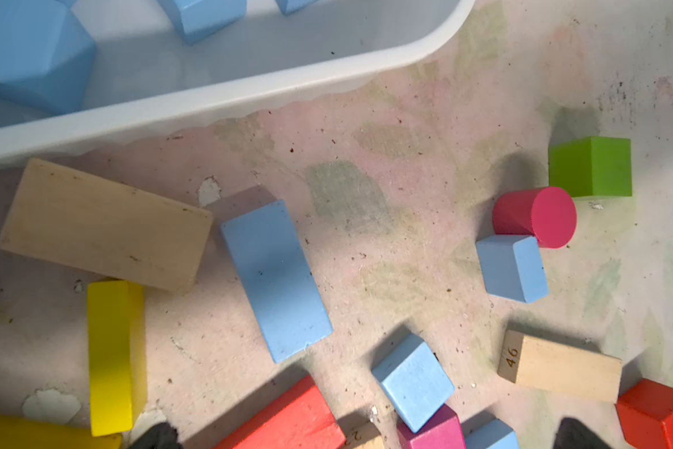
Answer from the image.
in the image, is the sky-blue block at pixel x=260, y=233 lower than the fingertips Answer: No.
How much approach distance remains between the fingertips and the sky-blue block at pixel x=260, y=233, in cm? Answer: Still 7.7 cm.
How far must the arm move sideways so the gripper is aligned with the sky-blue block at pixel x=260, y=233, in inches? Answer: About 1.7 in to the left, I think.
